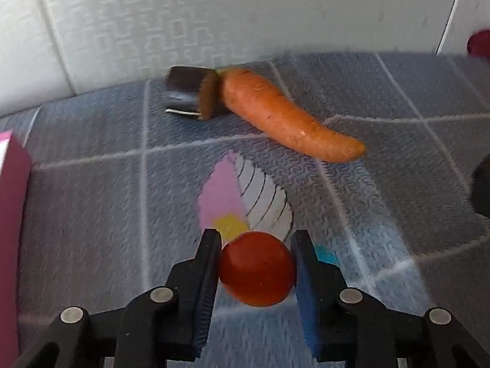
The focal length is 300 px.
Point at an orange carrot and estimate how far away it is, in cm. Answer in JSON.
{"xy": [249, 95], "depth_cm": 17.8}
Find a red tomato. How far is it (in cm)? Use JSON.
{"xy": [255, 265], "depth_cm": 9.9}
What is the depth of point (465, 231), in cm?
14.4
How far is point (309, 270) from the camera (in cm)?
9.1
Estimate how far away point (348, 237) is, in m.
0.145
